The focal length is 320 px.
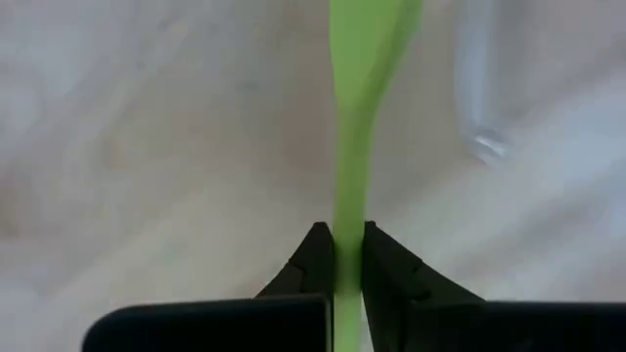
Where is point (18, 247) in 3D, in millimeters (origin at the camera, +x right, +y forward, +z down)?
(-118, 124, 27)

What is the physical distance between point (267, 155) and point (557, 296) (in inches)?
6.16

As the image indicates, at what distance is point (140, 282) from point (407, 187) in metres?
0.119

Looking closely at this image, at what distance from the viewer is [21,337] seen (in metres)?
0.146

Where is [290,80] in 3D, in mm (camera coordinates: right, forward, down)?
(-8, 102, -32)

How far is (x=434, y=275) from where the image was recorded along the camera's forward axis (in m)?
0.069

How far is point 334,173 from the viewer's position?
0.387 feet

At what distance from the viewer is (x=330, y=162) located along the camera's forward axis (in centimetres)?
11.6

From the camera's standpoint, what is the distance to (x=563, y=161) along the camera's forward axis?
0.121m

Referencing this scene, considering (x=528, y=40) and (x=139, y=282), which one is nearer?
(x=528, y=40)

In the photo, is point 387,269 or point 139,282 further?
point 139,282

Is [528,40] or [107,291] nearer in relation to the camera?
[528,40]

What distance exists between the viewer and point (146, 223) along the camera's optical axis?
0.123 m

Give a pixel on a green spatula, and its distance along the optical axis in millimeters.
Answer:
(364, 59), 101 millimeters

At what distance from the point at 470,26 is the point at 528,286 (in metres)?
0.123

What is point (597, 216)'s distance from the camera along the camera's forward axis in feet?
0.439

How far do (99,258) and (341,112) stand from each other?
0.375 ft

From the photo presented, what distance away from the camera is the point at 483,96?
10.8cm
